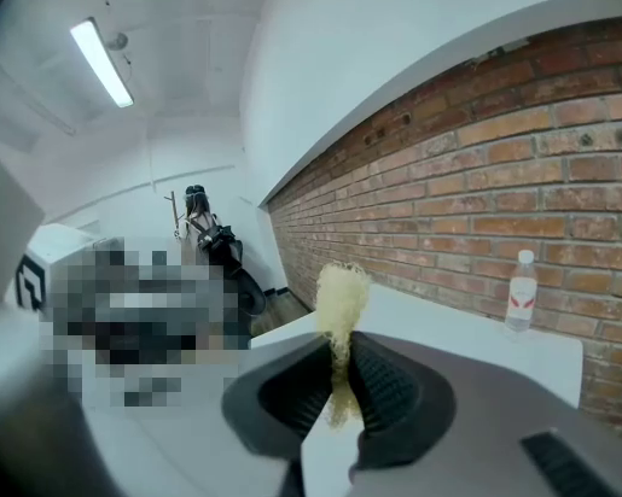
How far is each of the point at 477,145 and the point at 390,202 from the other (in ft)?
1.143

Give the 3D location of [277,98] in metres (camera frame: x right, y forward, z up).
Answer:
(-0.250, 0.972, 0.952)

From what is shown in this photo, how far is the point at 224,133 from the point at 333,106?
279.3 cm

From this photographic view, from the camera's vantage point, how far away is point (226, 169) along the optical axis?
8.479 ft

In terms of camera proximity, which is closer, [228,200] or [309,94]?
[309,94]

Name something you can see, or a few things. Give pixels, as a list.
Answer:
- sponge [339, 293]

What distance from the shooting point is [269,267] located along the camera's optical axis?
2.862 metres

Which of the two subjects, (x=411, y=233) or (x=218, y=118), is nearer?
(x=411, y=233)

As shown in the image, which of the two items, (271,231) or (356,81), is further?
(271,231)

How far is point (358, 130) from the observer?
64.6 cm

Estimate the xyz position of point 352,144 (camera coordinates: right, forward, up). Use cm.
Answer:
(16.6, 70.5, 45.4)

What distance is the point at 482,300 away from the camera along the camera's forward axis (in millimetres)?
371

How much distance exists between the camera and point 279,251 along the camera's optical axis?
8.911ft

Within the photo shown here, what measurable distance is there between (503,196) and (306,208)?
119.4cm

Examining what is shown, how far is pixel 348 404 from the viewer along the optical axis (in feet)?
0.316

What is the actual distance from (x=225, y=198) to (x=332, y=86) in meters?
2.518

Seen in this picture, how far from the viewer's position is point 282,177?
123.1 cm

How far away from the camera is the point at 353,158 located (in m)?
0.730
